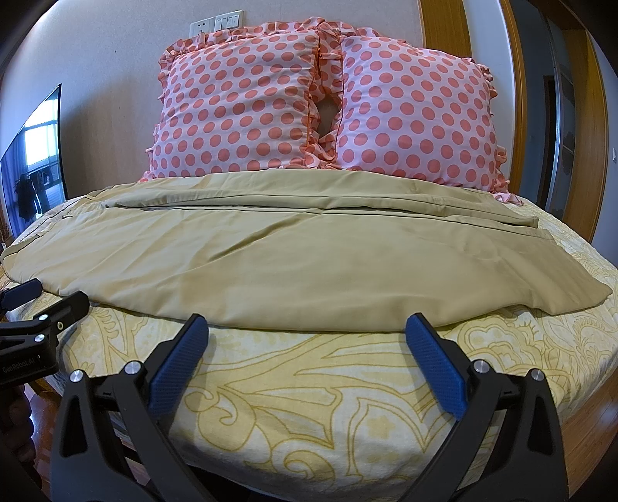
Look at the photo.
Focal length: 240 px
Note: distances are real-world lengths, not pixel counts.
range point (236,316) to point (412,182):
32.8 centimetres.
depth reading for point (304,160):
43.7 centimetres.
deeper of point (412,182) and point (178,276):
Point (412,182).
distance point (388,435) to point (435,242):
16.6 centimetres.
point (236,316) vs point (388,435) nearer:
Point (388,435).
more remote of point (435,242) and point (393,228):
Point (393,228).
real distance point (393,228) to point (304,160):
28.5 centimetres.
